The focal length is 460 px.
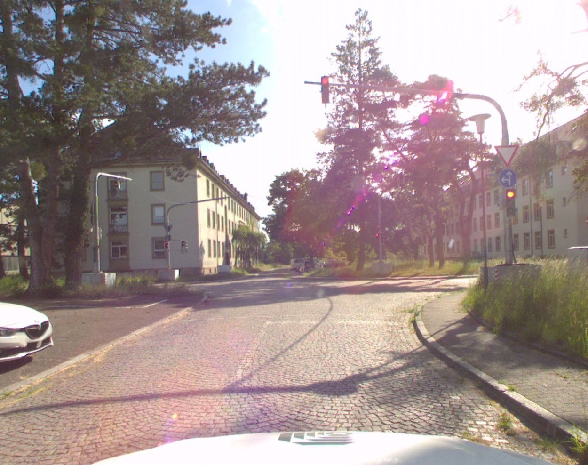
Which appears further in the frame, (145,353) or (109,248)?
(109,248)

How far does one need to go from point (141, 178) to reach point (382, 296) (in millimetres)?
37084

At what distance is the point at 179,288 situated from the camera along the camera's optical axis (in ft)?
66.2

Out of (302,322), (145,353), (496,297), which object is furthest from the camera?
(302,322)

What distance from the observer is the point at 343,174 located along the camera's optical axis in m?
41.7

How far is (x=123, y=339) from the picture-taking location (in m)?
9.92

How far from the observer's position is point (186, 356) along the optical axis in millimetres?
7545

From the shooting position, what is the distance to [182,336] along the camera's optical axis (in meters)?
9.80

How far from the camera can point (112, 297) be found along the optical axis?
63.9 ft

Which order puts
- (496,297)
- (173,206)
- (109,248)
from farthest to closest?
(109,248) → (173,206) → (496,297)

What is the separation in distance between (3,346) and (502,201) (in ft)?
226

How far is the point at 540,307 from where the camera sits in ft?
26.0

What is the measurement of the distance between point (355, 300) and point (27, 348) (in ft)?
37.0

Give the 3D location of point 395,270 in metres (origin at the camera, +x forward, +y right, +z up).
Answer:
(42.29, 9.53, -3.54)

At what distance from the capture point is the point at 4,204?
41272 millimetres

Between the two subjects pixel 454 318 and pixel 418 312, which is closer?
pixel 454 318

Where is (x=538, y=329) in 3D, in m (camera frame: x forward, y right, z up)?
(7.11, 3.93, -1.54)

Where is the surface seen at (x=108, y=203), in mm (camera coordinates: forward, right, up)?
(48386, -19184, 2953)

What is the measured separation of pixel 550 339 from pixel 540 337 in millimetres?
279

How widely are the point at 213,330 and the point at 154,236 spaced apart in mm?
39743

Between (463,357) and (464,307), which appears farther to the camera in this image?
(464,307)

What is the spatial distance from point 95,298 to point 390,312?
12946 millimetres

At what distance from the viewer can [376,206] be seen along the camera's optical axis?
39.2 meters
